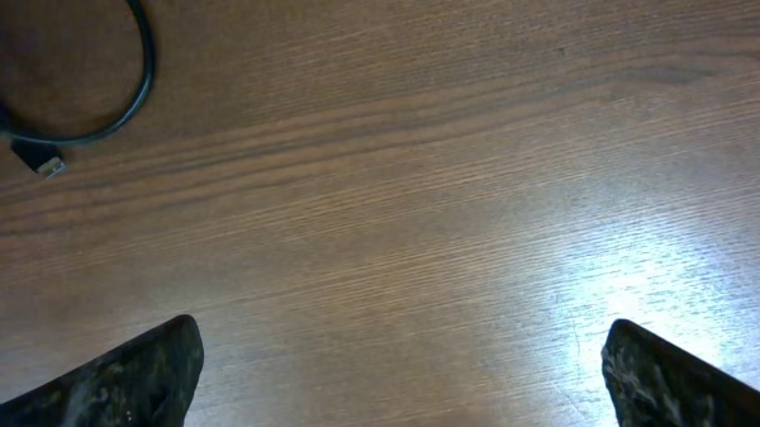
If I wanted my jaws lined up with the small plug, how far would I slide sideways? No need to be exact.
22 cm left.
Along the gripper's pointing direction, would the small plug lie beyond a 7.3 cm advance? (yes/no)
Yes.
